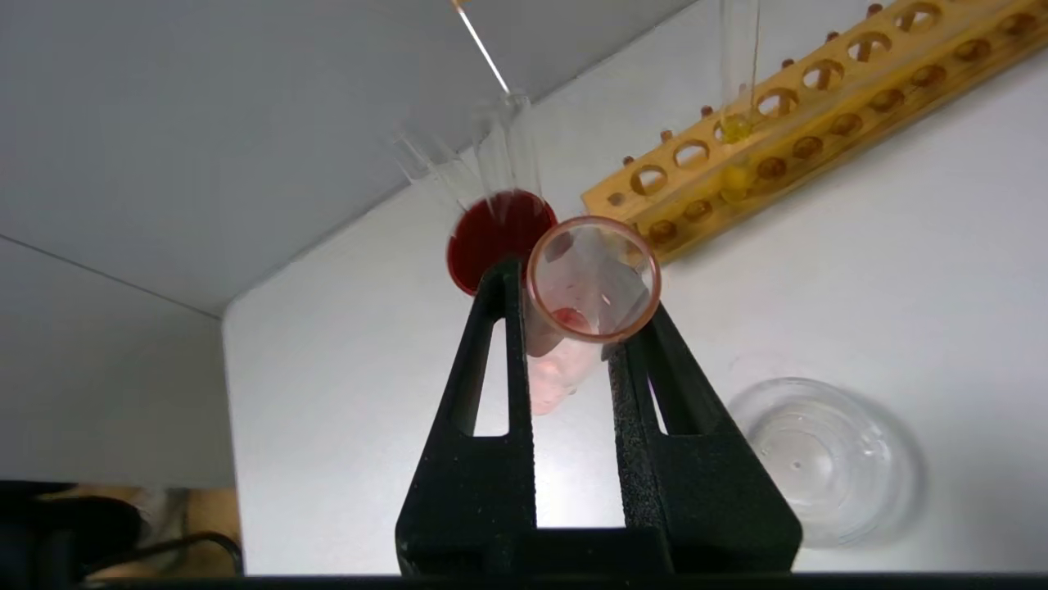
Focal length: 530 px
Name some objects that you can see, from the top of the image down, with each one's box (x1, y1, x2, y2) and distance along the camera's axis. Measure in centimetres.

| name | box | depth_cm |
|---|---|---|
| wooden test tube rack | [582, 0, 1048, 263] | 35.7 |
| clear glass petri dish | [728, 378, 906, 548] | 31.1 |

